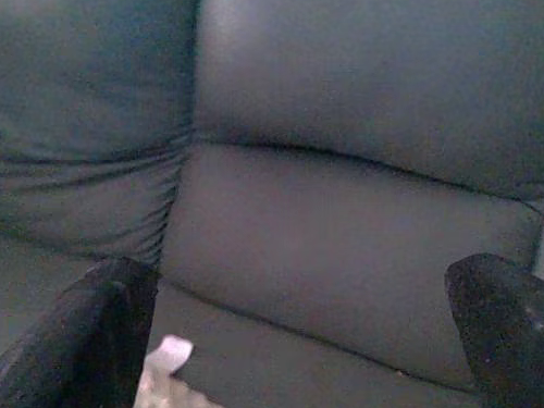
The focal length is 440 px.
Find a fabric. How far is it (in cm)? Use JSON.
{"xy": [329, 247], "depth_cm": 62.0}
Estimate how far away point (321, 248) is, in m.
0.623
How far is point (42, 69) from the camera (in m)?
0.700
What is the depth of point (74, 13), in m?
0.657
